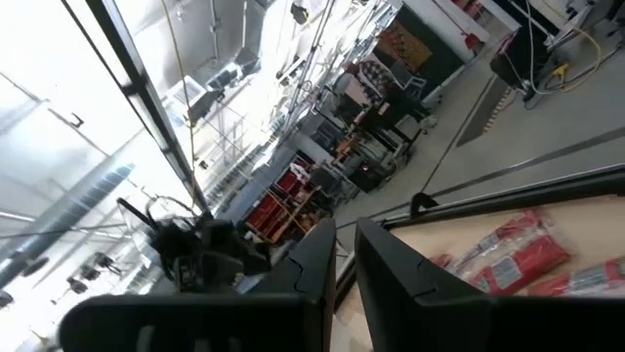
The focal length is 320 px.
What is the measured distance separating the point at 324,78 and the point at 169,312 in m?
4.651

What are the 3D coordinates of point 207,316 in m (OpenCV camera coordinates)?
(-0.011, 0.015, 0.033)

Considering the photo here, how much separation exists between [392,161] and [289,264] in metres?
3.889

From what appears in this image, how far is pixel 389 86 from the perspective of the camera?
3.906m

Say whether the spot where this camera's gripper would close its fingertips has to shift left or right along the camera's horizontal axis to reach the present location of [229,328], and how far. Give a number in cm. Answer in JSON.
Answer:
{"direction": "left", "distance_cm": 2.0}

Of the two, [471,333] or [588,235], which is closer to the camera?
[471,333]

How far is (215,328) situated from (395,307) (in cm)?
4.5

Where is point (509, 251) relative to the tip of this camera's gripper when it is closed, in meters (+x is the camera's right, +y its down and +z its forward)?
(0.225, 0.072, 0.268)

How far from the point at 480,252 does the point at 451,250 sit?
6.9cm

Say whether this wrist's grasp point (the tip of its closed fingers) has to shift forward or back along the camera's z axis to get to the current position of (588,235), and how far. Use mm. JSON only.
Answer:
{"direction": "forward", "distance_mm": 193}

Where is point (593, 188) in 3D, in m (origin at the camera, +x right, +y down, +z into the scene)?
(0.291, 0.012, 0.325)

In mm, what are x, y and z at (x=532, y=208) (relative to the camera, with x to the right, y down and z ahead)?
(279, 41, 399)

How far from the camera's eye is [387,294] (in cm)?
7.1

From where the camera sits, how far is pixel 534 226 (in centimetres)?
37.2

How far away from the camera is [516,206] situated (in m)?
0.424

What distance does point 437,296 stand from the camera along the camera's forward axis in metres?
0.057

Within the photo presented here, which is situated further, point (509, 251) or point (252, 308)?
point (509, 251)

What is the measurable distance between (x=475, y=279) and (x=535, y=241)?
85mm

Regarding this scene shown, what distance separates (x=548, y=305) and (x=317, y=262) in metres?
0.045

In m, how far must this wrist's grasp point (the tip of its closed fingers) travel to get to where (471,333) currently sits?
0.070

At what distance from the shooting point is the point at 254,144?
4.562 meters

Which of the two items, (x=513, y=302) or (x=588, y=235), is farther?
(x=588, y=235)

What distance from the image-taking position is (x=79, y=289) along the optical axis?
364.4 cm

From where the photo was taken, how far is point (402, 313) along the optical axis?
0.063 m

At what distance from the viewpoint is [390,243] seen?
0.265ft
